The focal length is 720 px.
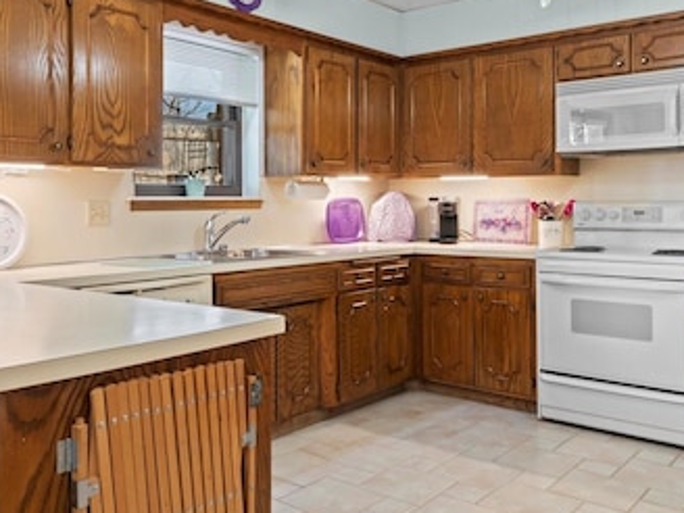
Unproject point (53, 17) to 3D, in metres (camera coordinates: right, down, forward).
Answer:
(-1.18, -0.97, 2.81)

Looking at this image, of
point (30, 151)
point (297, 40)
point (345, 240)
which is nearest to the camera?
point (30, 151)

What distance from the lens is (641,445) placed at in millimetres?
3673

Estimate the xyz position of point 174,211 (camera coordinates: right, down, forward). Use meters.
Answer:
(-0.89, -0.24, 3.72)

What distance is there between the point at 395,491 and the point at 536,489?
0.59 meters

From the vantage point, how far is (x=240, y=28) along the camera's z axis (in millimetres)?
3736

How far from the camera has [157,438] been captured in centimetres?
138

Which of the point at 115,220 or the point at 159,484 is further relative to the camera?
the point at 115,220

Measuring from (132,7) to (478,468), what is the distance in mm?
2587

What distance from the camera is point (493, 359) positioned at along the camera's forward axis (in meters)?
4.22

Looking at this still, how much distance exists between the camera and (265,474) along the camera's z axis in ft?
5.47

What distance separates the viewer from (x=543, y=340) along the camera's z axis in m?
4.00

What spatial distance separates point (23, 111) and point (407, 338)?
262 cm

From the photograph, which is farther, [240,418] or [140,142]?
[140,142]

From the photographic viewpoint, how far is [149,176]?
3.69 metres

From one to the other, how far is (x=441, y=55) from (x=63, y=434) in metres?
3.95

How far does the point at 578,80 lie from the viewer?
411cm

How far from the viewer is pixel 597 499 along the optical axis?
9.83 feet

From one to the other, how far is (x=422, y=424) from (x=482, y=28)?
2428mm

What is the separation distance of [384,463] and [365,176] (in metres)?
1.99

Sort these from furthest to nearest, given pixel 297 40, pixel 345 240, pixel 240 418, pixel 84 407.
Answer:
1. pixel 345 240
2. pixel 297 40
3. pixel 240 418
4. pixel 84 407

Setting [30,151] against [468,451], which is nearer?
[30,151]

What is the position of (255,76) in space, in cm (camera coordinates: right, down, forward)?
(-52, -108, 421)
